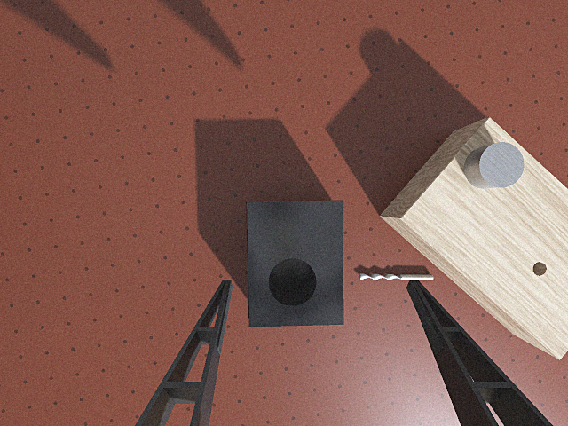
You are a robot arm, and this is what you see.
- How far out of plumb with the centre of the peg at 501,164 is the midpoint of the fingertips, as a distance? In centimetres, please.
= 12.1
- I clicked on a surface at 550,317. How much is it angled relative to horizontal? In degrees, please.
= 0
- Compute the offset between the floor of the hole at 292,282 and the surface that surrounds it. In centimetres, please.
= 2.4
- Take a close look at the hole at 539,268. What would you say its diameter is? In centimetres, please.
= 0.9
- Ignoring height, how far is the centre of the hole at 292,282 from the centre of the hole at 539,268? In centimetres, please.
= 15.2
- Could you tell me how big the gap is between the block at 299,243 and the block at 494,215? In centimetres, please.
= 3.4
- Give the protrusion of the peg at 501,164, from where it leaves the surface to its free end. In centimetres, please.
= 1.2
